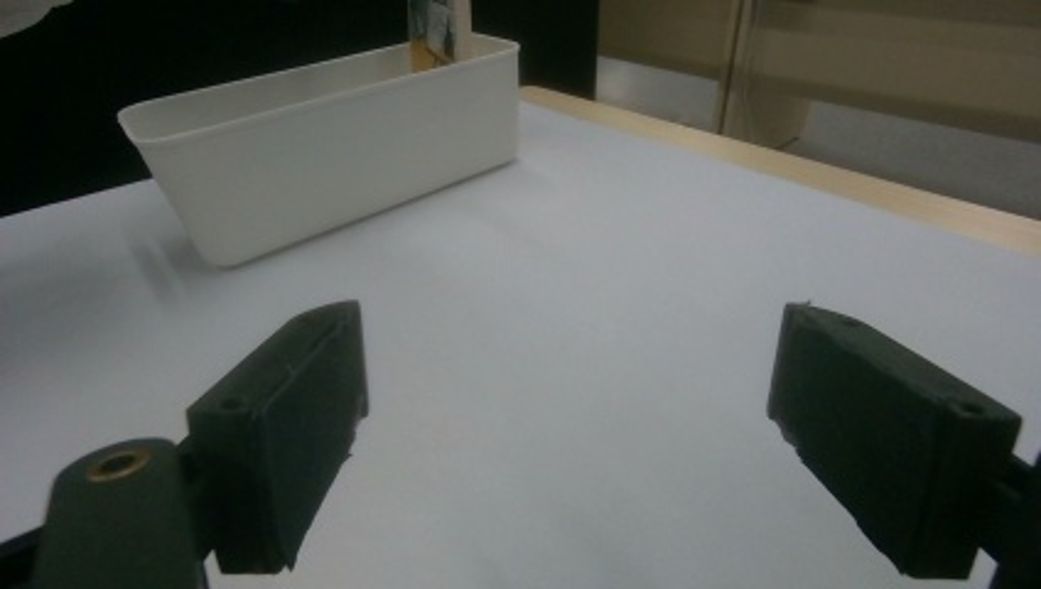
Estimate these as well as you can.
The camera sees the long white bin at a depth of 34.3 cm.
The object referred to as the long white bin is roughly 25.8 cm long.
